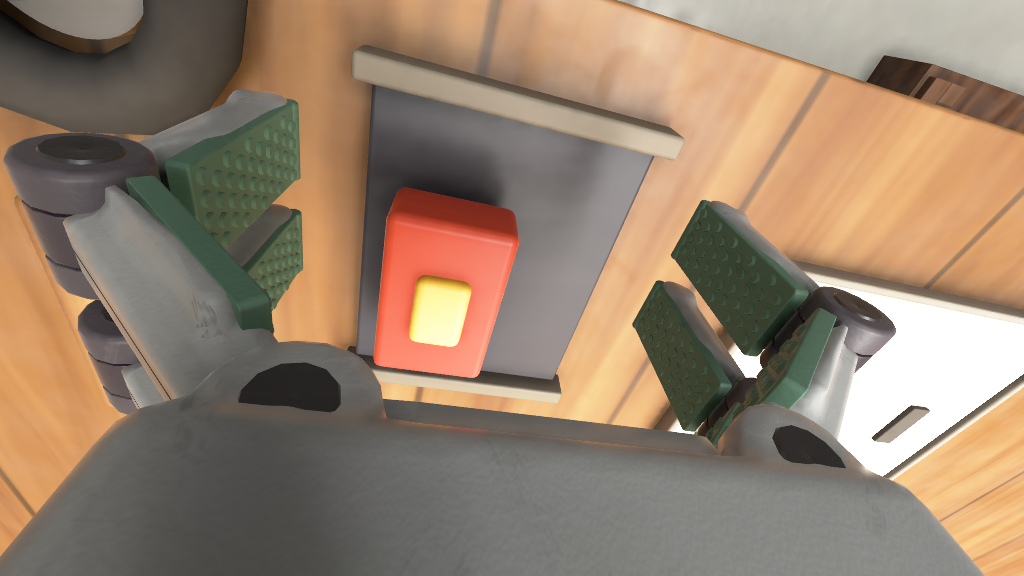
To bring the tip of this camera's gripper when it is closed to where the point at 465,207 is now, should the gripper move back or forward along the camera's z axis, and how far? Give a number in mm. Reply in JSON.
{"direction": "forward", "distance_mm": 39}

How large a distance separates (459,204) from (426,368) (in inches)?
3.05

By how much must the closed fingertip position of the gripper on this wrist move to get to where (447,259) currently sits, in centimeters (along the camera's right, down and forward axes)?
(-2.0, 0.6, 3.2)

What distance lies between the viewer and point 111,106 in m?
0.143

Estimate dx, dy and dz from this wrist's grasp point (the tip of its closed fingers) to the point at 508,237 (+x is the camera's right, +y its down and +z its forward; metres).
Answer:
(0.003, -0.003, 0.030)

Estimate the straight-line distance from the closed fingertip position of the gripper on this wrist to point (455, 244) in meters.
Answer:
0.033

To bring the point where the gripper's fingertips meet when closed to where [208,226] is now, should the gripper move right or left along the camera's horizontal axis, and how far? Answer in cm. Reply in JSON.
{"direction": "left", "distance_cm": 4.9}

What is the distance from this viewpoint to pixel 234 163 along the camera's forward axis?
0.261ft

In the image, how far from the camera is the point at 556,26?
16.1cm

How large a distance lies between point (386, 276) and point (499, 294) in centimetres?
4.5

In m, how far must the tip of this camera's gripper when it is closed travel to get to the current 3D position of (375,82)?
0.077

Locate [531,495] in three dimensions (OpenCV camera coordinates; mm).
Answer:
(2, 17, 34)

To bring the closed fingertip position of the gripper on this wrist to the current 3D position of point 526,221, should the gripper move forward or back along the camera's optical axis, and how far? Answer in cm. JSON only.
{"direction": "forward", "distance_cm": 6.9}

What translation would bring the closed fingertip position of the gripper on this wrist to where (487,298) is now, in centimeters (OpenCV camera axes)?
(-0.6, 2.1, 4.5)

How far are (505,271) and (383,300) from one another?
0.168 ft

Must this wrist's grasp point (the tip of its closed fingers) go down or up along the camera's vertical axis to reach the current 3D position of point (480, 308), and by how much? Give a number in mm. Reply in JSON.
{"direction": "down", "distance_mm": 25}

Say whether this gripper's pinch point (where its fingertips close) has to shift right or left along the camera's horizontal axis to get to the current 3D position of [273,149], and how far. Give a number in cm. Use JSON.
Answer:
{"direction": "left", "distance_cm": 4.9}

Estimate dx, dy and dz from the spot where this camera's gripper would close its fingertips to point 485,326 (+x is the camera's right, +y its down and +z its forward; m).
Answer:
(-0.007, 0.033, 0.053)

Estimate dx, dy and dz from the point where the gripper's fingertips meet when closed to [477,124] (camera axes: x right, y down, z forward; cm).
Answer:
(-1.0, -5.0, 4.2)

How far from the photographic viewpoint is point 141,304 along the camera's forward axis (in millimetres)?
48
